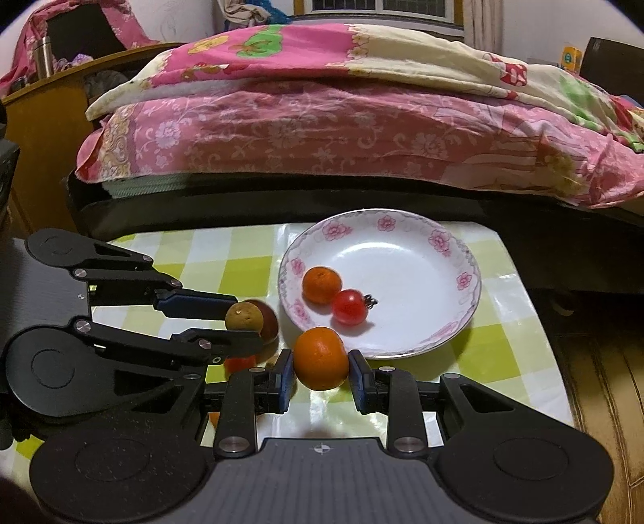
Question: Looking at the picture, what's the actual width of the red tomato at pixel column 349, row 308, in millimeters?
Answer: Something like 29 millimeters.

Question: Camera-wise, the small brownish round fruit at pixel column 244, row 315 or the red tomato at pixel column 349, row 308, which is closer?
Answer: The small brownish round fruit is closest.

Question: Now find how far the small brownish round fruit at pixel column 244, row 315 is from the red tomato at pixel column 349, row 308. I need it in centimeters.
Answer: roughly 9.2 centimeters

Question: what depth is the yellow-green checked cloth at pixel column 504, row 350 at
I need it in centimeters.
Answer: That's 22.2 centimeters.

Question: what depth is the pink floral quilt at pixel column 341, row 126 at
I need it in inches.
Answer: Close to 11.7 inches.

